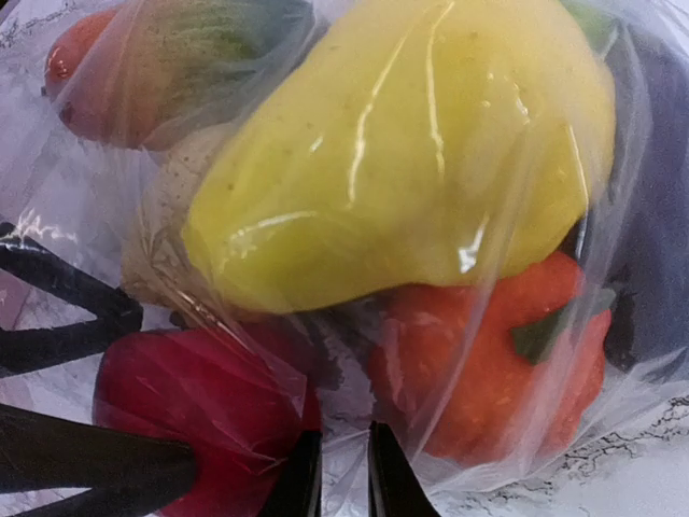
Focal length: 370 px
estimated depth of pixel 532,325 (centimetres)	10
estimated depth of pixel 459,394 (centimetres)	9
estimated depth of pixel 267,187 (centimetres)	8
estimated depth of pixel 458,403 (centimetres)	9
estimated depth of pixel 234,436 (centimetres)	8
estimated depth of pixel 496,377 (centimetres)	9
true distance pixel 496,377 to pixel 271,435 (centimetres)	6
